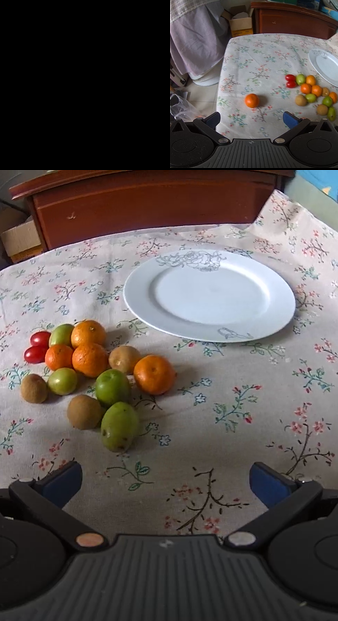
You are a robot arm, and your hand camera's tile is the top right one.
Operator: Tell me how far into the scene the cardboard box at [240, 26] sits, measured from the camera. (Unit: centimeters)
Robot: Around 45.3 cm.
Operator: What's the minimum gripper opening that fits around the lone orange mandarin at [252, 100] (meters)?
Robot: Around 0.033 m.
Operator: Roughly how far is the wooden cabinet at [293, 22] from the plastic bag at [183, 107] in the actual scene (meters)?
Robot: Around 0.703 m.
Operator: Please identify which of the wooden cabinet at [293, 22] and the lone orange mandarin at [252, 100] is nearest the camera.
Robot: The lone orange mandarin.
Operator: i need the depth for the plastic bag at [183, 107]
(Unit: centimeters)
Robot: Around 43.2 cm.
